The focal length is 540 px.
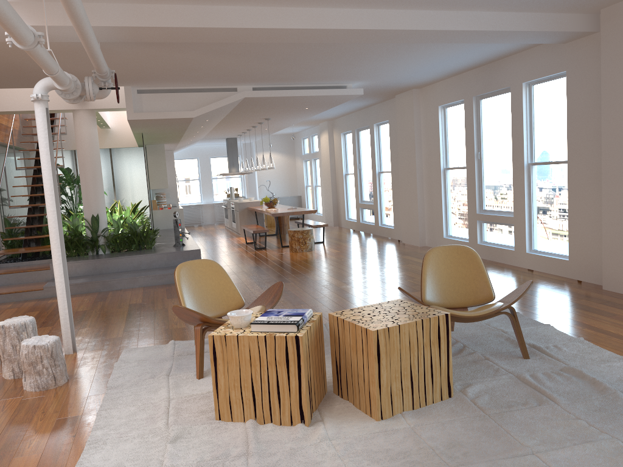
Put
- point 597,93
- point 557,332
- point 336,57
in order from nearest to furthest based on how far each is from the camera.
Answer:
point 557,332 → point 597,93 → point 336,57

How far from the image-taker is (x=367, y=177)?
11979mm

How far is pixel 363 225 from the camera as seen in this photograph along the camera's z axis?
1229cm

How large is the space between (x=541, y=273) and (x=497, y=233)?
117 cm

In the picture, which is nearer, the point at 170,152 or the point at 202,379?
the point at 202,379

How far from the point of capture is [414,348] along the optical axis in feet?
10.00

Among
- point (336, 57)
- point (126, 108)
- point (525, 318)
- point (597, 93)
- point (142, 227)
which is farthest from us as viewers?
point (142, 227)

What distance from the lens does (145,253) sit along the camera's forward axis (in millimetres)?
8008

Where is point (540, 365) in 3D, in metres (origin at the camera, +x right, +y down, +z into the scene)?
(1.54, 0.89, 3.62)

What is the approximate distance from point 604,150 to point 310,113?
579 cm

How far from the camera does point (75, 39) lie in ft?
14.8

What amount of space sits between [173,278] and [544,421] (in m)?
5.62

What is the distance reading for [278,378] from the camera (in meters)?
2.96

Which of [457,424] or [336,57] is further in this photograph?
[336,57]

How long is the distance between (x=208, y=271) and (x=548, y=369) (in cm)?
264

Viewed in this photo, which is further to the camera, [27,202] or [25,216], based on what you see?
[27,202]

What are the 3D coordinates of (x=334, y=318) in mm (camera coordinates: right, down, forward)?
(142, 518, 3270)

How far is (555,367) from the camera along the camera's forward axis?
3537mm

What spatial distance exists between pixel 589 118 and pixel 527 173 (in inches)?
47.7

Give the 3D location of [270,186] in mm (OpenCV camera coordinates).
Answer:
(-1323, -1519, 17384)

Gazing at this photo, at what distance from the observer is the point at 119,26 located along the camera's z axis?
4.22 meters

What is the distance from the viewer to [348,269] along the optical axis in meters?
7.68

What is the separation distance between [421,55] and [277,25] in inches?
97.6
